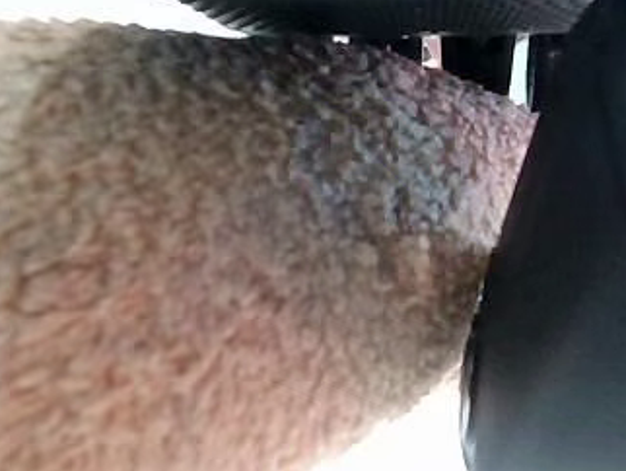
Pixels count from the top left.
[request] does the camera sit more than 0.04 metres from the spot at x=216, y=401
[reply] yes
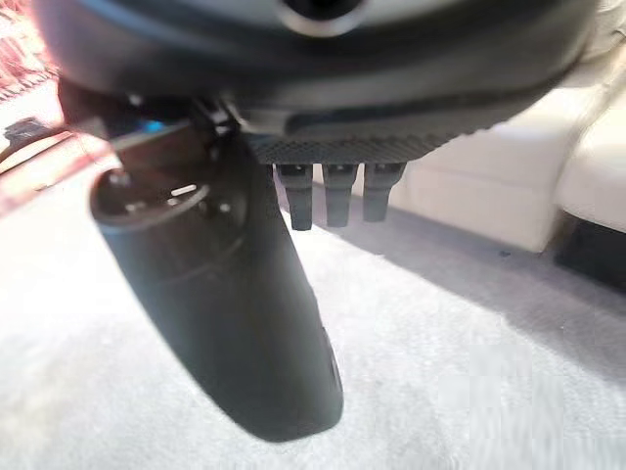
[request] does the camera sit more than 0.7 metres from the spot at x=553, y=325
[reply] no
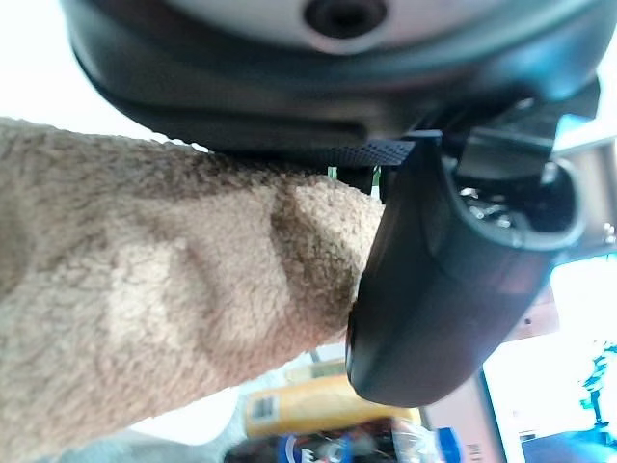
[request] does the camera sit more than 0.043 metres from the spot at x=448, y=373
[reply] yes
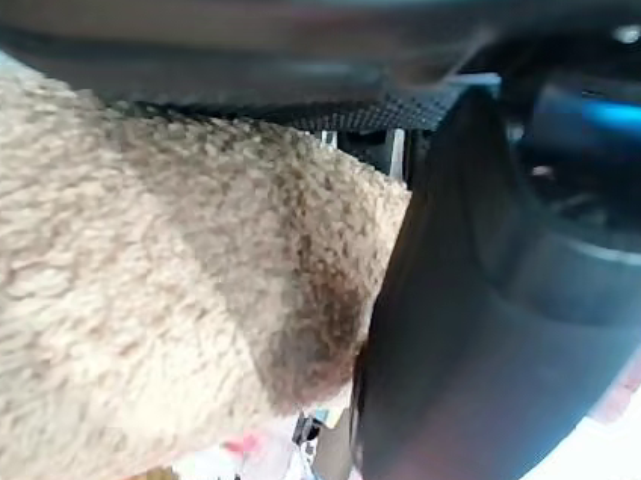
[request] does the camera sit more than 0.03 metres from the spot at x=446, y=421
[reply] yes
